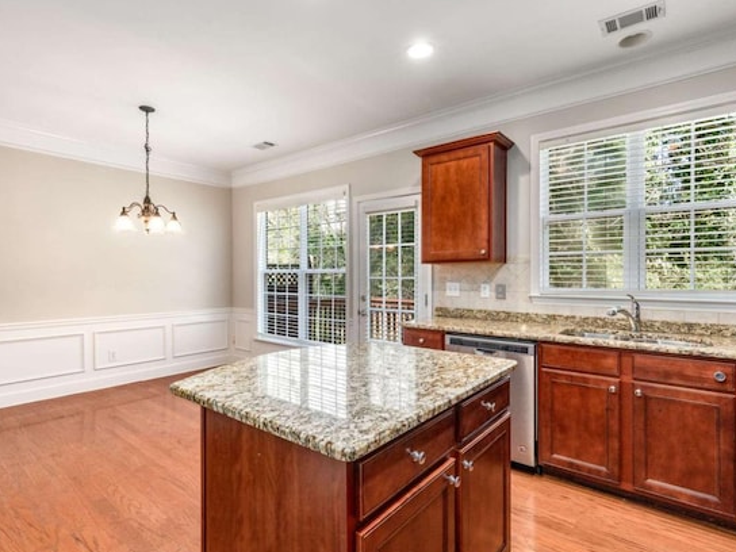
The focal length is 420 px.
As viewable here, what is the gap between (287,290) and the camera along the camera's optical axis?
5211 mm

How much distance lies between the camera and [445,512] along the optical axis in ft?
4.50

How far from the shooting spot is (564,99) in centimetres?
323

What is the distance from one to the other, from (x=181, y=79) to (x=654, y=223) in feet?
11.3

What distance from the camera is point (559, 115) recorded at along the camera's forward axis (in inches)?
129

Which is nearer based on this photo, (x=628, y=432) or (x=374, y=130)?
(x=628, y=432)

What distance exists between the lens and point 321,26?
2.46 metres

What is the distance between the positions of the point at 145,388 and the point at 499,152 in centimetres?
430

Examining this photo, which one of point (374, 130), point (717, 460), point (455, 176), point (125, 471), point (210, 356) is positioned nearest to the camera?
point (717, 460)

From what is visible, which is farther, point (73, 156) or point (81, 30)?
point (73, 156)

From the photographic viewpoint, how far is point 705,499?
89.0 inches

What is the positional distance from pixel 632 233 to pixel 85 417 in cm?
465

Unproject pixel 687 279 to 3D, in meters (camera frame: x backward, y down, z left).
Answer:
(-2.83, 0.02, -2.03)

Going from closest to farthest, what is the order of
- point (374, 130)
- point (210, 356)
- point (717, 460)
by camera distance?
1. point (717, 460)
2. point (374, 130)
3. point (210, 356)

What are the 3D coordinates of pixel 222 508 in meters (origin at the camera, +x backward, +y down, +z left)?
(-1.31, 0.73, 0.46)

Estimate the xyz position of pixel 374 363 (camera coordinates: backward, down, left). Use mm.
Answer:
(-1831, 377, -22)

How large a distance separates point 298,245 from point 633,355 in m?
3.61

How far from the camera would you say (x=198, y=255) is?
5.44 metres

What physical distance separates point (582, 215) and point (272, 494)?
2.94m

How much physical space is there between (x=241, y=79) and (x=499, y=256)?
2.37m

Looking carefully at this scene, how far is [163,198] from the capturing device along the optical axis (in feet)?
16.5

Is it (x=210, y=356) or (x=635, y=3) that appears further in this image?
(x=210, y=356)

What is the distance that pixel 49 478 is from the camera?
2571mm
